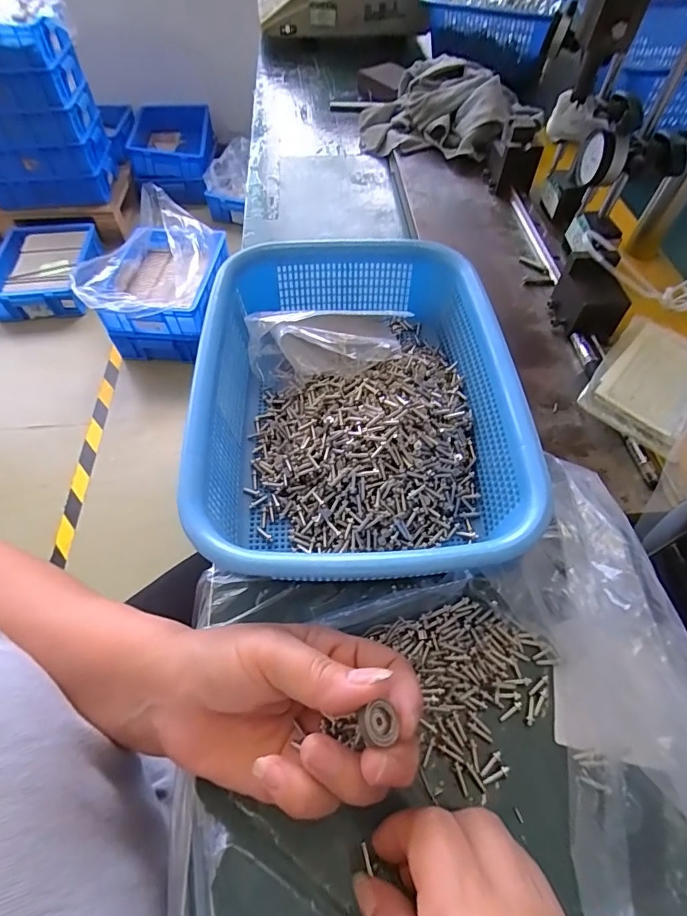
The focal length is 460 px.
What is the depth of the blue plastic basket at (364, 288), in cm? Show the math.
Edges: (178, 465), (547, 465)
True size ≈ 26.7 cm
Apparent size = 547 − 178 = 369 px
Distance from the camera = focal length × true size ÷ apparent size = 460 × 26.7 ÷ 369 = 33.3 cm
